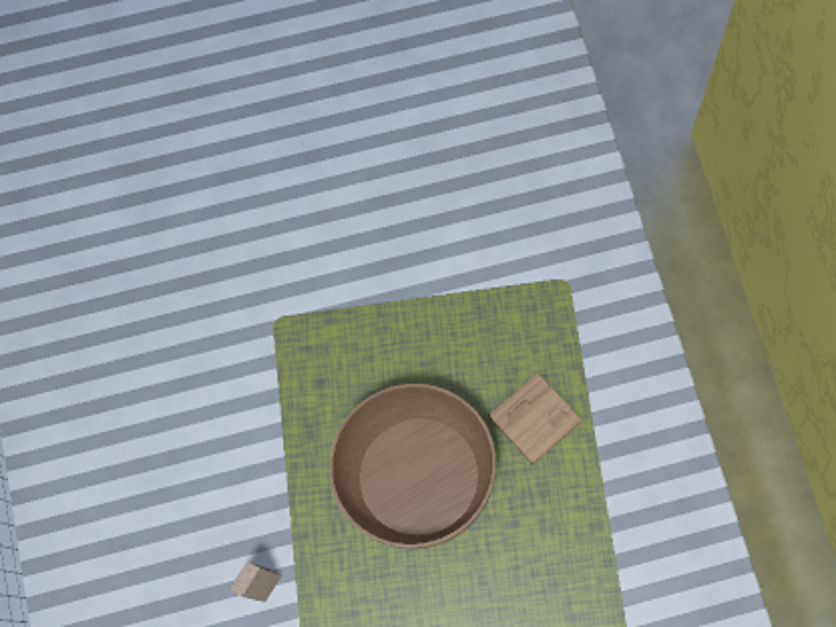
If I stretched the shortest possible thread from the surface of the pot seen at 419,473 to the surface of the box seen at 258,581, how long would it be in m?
0.087
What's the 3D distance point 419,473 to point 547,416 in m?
0.140
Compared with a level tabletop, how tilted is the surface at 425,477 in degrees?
0
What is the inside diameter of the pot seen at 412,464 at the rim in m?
0.150
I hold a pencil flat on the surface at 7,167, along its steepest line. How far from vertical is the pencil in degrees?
90
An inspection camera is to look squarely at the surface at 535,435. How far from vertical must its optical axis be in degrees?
0
